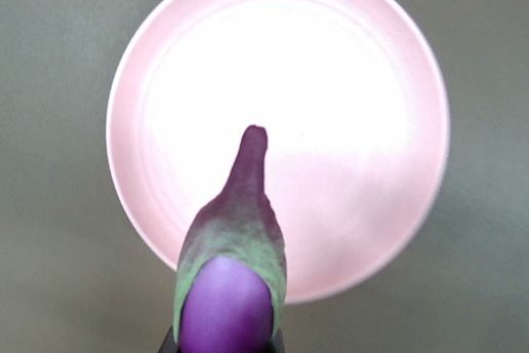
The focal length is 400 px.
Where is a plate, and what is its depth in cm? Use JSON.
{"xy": [301, 51], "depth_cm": 24.1}
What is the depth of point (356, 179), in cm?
25.6
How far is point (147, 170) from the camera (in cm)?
25.3
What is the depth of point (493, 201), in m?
0.263
